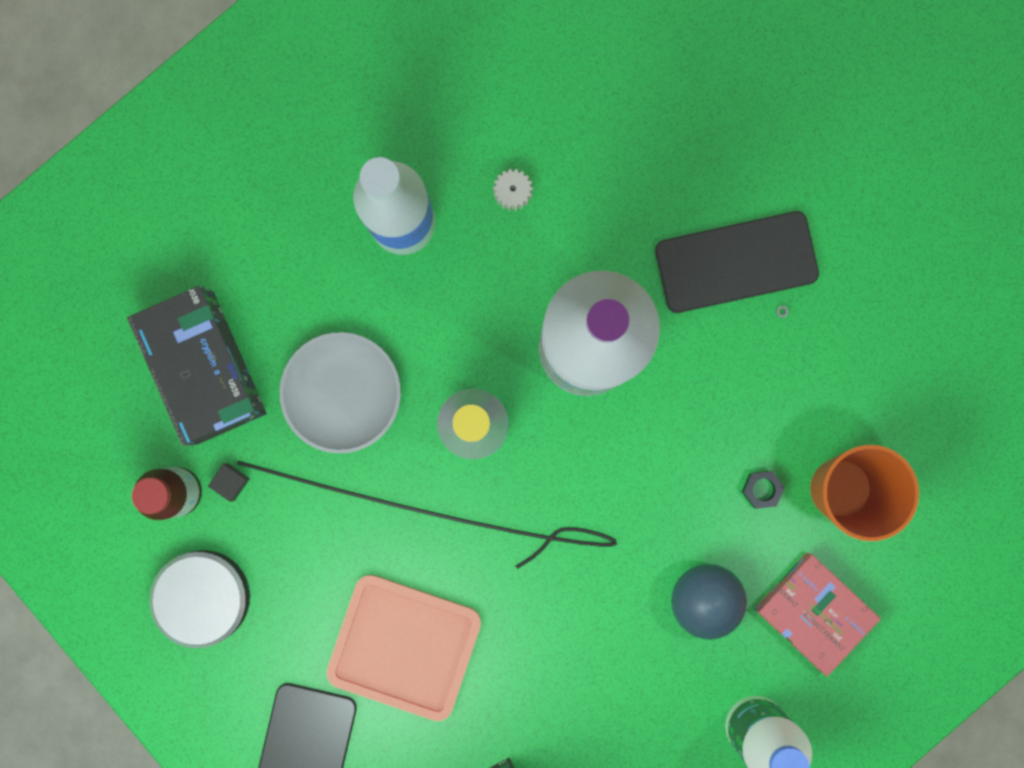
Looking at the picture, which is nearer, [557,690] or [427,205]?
[427,205]

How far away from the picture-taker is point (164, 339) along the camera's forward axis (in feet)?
4.21

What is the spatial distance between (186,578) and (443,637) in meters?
0.24

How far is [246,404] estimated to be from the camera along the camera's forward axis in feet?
4.20

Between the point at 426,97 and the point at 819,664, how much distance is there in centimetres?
62.5

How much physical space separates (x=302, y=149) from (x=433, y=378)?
0.799ft

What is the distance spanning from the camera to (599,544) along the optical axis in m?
1.33

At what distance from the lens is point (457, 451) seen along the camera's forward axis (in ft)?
4.05

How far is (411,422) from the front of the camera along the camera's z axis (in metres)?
1.34

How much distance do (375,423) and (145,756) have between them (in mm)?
1121

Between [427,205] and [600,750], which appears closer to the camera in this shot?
[427,205]

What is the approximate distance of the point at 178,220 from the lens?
135.1 centimetres

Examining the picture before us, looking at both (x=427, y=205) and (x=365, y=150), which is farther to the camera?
(x=365, y=150)

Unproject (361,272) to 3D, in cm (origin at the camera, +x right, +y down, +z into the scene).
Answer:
(-13.8, -10.2, 134.9)

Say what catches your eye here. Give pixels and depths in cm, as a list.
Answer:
- block (228, 482): 131.7 cm

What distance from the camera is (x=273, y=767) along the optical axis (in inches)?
52.09

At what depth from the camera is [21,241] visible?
4.431ft

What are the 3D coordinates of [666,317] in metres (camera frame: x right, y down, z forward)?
(0.142, -0.061, 1.346)
